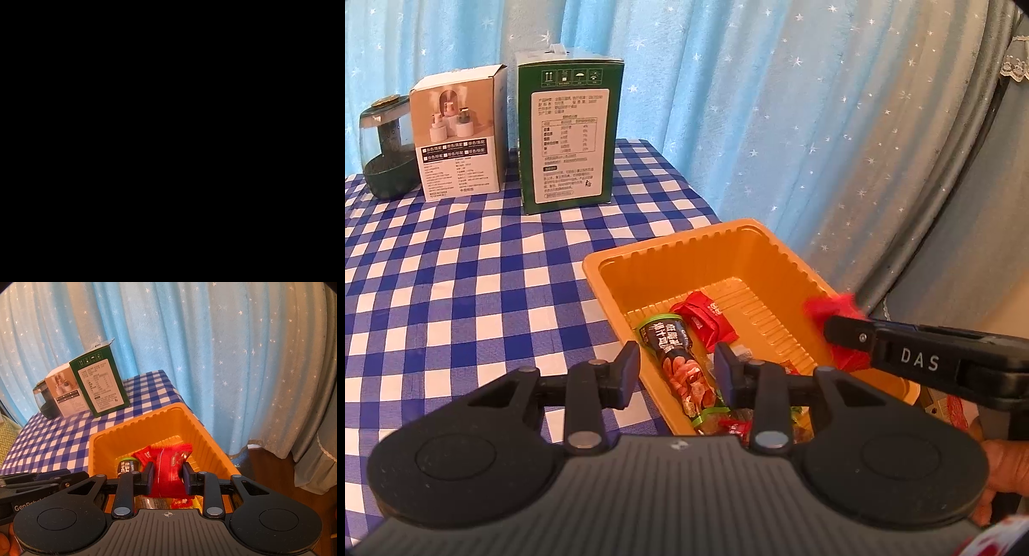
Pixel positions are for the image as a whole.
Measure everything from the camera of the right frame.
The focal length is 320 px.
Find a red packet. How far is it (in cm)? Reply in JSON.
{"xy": [706, 319], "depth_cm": 29.5}
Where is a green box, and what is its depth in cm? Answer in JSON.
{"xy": [569, 142], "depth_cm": 35.5}
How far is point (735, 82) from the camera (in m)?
0.628
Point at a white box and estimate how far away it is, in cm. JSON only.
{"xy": [459, 133], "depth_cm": 33.9}
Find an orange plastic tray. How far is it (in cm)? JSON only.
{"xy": [670, 244], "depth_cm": 30.9}
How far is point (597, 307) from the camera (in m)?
0.313
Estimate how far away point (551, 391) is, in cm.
8.6
